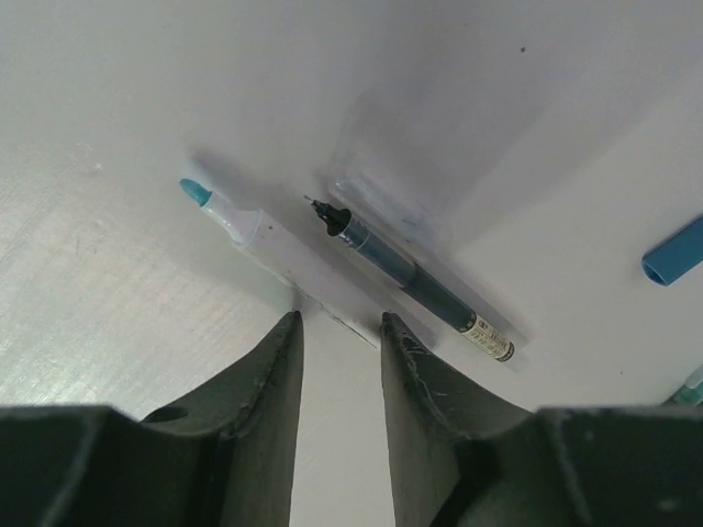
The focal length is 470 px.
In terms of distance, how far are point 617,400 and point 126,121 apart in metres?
0.26

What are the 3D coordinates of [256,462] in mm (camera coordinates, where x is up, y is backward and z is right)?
(-29, -68, -14)

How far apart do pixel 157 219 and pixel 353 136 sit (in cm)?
5.5

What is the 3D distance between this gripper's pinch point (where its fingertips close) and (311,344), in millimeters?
18

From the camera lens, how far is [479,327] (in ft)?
0.55

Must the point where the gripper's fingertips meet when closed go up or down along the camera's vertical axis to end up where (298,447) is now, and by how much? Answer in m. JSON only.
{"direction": "down", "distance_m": 0.056}

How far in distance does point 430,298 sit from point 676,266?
0.10 meters

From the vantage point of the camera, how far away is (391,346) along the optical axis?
118 mm

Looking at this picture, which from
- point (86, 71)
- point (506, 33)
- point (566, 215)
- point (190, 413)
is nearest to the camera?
point (190, 413)

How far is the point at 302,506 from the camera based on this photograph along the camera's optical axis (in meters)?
0.22

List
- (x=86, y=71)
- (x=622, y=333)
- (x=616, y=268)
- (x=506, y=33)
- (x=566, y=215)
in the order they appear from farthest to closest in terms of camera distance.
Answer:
(x=622, y=333) → (x=616, y=268) → (x=566, y=215) → (x=506, y=33) → (x=86, y=71)

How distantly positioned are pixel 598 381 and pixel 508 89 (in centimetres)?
16.3

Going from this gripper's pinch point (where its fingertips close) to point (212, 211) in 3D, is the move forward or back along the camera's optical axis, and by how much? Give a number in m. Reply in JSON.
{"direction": "back", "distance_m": 0.029}

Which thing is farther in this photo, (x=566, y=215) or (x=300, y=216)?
(x=566, y=215)

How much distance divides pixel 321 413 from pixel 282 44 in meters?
0.13

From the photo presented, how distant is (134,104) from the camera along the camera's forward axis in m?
0.10

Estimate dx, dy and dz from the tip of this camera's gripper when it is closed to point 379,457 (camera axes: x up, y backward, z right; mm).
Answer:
(-69, -62, 16)

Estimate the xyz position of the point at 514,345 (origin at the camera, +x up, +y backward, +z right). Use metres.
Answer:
(-0.033, -0.193, 0.067)

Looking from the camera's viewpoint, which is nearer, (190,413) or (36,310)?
(190,413)

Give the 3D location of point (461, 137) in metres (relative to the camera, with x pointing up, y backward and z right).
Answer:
(0.035, -0.133, 0.031)

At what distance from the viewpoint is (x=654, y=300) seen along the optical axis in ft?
0.67

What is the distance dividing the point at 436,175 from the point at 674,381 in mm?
207

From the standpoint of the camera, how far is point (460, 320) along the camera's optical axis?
0.16 metres

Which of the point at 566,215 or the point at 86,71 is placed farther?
the point at 566,215

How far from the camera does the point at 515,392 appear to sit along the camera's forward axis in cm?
21.2

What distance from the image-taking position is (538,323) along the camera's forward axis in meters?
0.19

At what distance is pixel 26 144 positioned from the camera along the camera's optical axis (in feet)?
0.34
